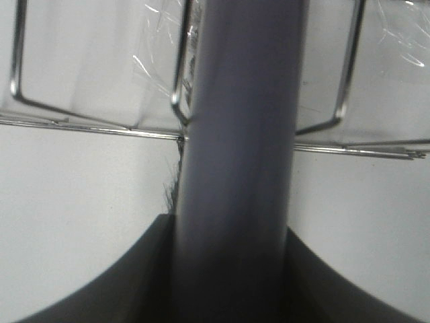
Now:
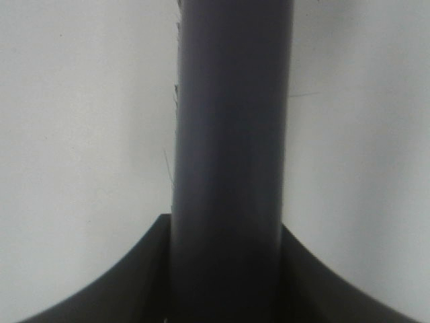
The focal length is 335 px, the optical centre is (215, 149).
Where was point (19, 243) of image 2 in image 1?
out of view
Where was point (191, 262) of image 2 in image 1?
moved
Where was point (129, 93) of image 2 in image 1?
hidden
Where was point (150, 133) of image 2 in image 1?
hidden
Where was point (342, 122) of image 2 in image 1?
[409, 293]
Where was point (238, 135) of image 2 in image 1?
moved
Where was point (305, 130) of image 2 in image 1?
hidden
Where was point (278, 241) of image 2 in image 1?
on the gripper
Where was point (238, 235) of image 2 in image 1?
moved
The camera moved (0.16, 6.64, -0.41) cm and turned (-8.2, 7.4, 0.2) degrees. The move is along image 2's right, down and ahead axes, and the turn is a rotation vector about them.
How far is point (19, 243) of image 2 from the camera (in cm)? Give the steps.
In image 1: out of view, so can't triangulate
Depth ≈ 20.5 cm
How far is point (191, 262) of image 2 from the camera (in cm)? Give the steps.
In image 1: it moved, so can't triangulate
Depth ≈ 8.6 cm
